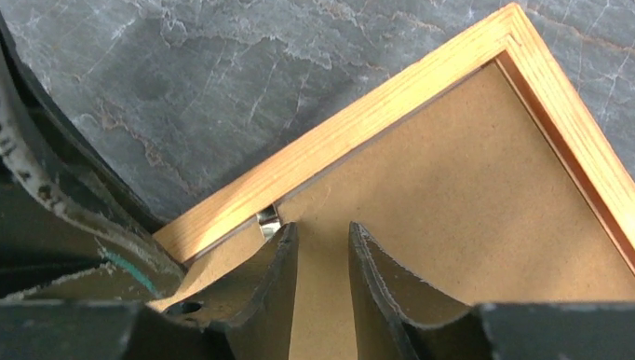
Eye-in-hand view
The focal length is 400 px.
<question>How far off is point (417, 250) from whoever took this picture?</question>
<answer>0.157 meters</answer>
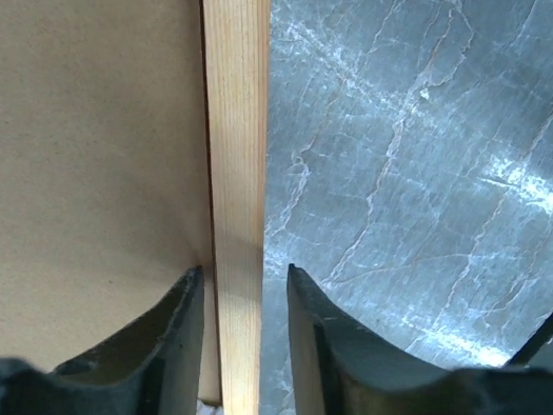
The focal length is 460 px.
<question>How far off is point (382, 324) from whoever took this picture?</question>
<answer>0.255 meters</answer>
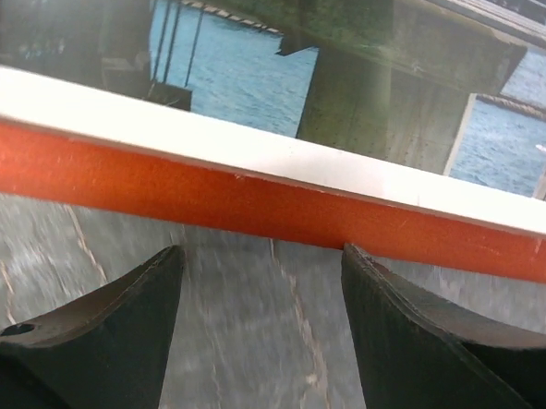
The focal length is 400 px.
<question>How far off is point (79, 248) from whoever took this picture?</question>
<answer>0.142 meters</answer>
